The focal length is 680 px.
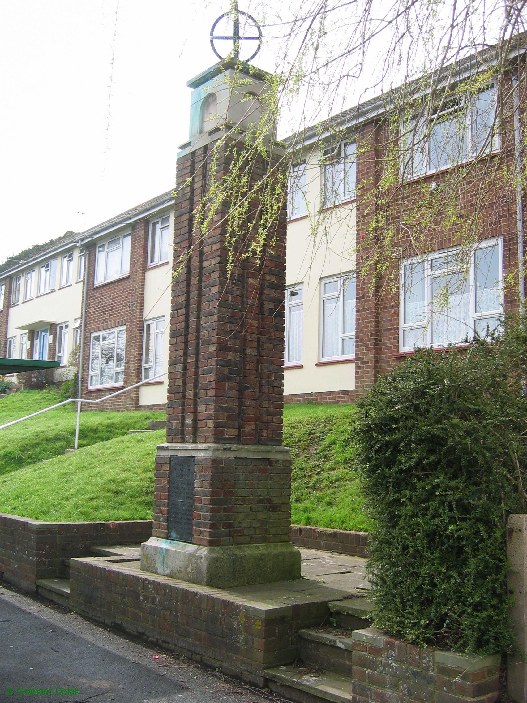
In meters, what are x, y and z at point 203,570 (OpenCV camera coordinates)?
(-0.54, 1.99, 6.15)

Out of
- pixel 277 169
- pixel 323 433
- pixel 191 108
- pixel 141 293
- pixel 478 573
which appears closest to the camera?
pixel 478 573

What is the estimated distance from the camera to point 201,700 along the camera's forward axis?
4.96 m

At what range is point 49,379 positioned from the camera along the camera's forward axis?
2769 cm

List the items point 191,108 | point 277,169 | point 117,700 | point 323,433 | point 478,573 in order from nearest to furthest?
point 478,573 < point 117,700 < point 277,169 < point 191,108 < point 323,433

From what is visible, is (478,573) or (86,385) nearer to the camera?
(478,573)

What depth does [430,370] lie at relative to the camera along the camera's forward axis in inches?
181

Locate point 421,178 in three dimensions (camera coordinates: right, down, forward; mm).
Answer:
(1435, -1565, 6141)

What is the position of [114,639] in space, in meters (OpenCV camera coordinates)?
(-1.44, 2.77, 6.51)

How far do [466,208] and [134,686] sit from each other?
32.2 ft

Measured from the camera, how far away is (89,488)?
35.2 feet

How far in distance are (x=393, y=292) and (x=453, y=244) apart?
5955 millimetres

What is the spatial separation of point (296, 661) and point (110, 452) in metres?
8.48

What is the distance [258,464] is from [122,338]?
16.5m

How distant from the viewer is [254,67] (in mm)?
7020

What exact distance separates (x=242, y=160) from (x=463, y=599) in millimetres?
3433

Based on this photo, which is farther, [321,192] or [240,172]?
[240,172]

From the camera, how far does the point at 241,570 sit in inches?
249

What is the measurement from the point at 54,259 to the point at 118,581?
81.9 ft

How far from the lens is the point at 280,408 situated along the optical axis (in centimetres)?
706

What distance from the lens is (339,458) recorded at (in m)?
10.9

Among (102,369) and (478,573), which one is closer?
(478,573)

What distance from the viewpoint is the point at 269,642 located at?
518cm
